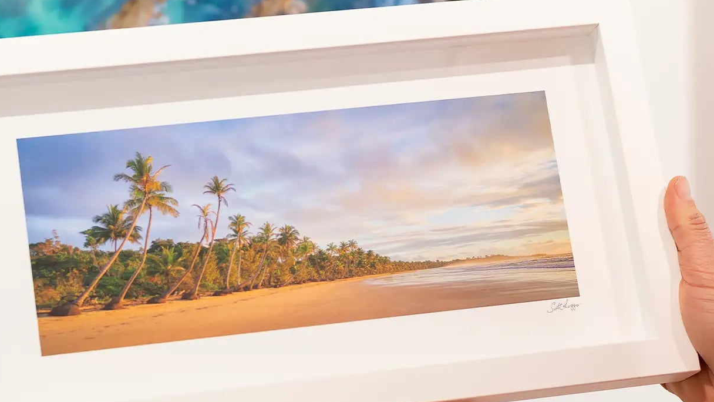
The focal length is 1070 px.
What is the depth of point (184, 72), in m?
0.637
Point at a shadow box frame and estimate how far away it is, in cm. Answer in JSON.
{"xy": [265, 72], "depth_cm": 64.3}
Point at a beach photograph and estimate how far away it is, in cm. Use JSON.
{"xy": [294, 223], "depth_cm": 64.9}
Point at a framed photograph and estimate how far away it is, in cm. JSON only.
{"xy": [294, 220], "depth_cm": 65.0}
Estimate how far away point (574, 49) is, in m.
0.666
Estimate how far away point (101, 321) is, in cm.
62.9
